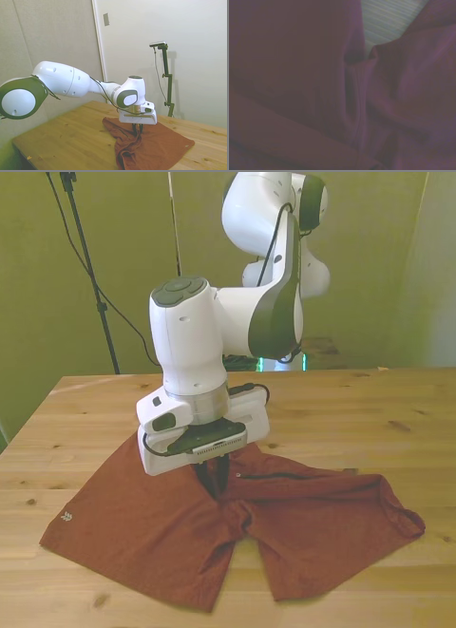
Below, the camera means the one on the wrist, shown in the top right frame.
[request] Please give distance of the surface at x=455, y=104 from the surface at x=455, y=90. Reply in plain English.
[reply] The Euclidean distance from the surface at x=455, y=104 to the surface at x=455, y=90 measures 1 centimeter.
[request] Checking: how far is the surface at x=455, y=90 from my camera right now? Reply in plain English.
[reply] Measured from the camera, the surface at x=455, y=90 is 17 centimeters away.
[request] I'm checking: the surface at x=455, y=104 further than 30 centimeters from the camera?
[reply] Nope.
